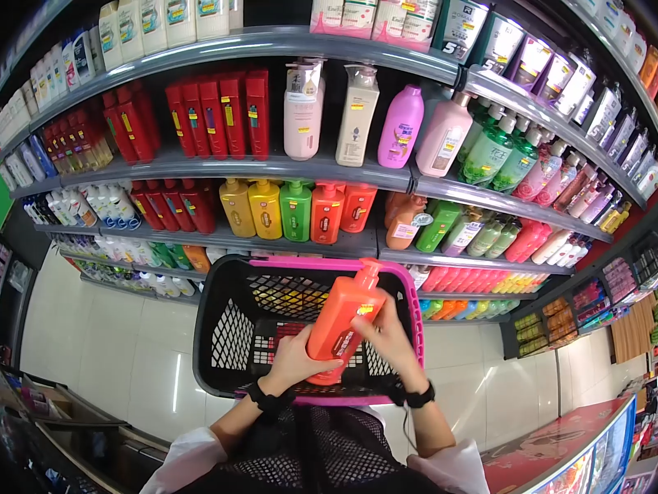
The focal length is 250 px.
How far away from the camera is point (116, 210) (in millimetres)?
685

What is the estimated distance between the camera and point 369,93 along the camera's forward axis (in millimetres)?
395

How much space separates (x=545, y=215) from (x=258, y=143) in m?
0.881

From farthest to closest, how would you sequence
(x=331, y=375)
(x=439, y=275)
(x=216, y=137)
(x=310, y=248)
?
(x=439, y=275) → (x=310, y=248) → (x=216, y=137) → (x=331, y=375)

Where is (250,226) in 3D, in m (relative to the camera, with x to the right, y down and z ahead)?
(-0.249, -0.065, 0.771)

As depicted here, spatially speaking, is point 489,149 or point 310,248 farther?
point 310,248

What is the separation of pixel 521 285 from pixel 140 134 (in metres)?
1.709

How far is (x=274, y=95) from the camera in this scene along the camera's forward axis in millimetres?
464

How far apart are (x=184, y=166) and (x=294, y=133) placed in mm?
318

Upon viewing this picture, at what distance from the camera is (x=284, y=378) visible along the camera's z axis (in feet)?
1.235

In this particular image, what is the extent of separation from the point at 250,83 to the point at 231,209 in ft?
1.268

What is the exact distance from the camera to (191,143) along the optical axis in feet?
1.630

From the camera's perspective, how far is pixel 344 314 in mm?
377

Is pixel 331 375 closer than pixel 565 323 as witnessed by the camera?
Yes

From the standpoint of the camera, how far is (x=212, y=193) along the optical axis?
0.763 metres

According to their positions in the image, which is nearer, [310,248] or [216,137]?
[216,137]

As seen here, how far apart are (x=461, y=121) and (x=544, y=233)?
26.22 inches

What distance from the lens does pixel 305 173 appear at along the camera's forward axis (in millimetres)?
612

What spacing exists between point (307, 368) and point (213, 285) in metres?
0.363

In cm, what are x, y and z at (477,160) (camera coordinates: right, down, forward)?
(35.0, -20.9, 49.8)

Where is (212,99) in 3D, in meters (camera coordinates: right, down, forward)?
(-0.235, -0.296, 0.402)

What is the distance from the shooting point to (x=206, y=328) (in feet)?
1.886

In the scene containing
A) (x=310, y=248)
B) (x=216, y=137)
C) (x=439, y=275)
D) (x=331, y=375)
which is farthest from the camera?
(x=439, y=275)
